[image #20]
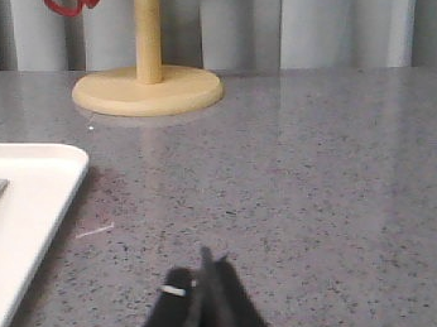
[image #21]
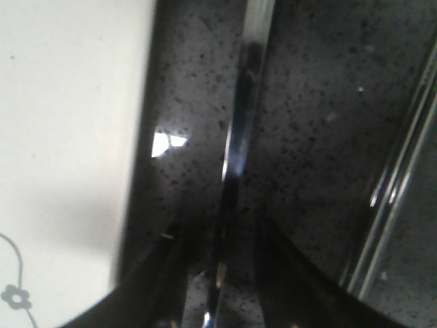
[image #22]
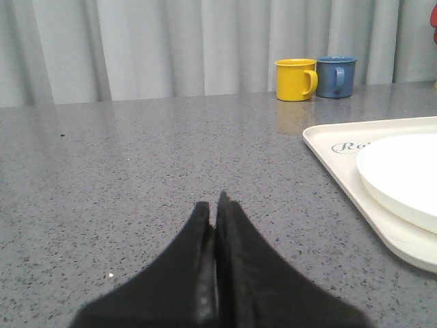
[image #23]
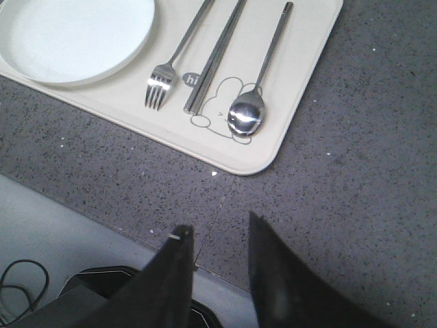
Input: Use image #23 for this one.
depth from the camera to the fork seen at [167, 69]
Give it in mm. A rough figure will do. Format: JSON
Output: {"estimate_mm": 356}
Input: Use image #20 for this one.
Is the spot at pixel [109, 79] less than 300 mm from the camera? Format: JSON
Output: {"estimate": false}
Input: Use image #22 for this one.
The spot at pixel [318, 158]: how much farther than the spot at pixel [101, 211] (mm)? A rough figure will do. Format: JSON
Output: {"estimate_mm": 76}
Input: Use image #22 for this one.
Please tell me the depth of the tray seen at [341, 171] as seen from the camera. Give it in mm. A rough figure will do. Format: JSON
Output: {"estimate_mm": 342}
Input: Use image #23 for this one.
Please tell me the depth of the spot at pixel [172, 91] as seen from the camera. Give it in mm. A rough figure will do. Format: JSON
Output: {"estimate_mm": 363}
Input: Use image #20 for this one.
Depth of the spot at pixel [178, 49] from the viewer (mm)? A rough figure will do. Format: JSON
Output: {"estimate_mm": 719}
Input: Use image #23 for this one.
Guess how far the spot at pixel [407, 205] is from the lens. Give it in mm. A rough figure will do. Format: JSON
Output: {"estimate_mm": 305}
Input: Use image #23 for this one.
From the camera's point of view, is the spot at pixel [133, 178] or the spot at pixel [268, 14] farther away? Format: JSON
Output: {"estimate": "spot at pixel [268, 14]"}
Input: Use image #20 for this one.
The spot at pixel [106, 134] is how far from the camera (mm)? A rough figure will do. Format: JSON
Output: {"estimate_mm": 513}
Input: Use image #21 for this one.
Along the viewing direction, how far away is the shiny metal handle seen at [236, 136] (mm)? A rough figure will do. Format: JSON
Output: {"estimate_mm": 115}
